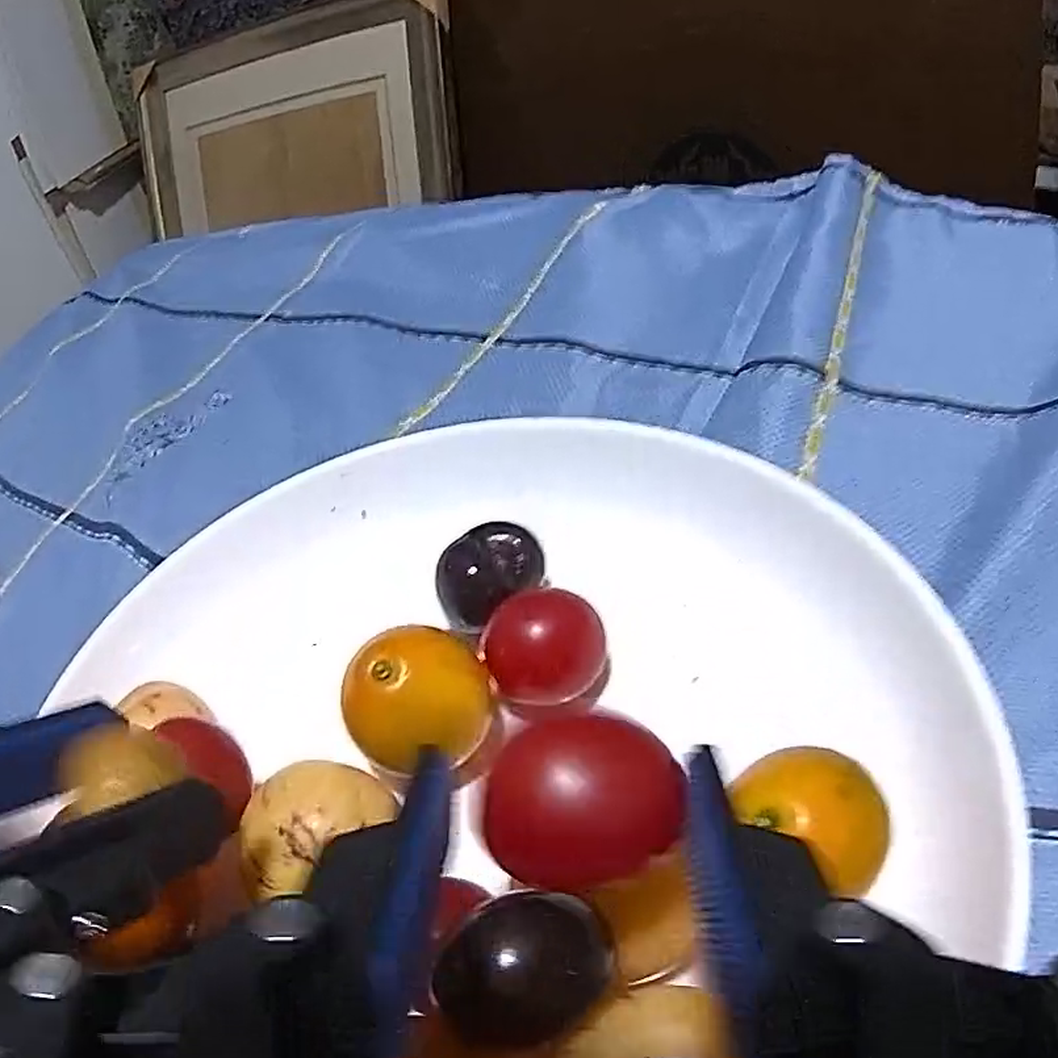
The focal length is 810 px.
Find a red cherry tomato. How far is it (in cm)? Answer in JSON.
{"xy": [582, 793], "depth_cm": 11.2}
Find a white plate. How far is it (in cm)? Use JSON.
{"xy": [759, 614], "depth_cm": 21.2}
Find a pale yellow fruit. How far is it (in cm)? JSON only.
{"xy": [305, 805], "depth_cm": 16.0}
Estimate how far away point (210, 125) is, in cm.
114.8
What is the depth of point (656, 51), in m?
0.939
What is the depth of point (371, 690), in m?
0.181
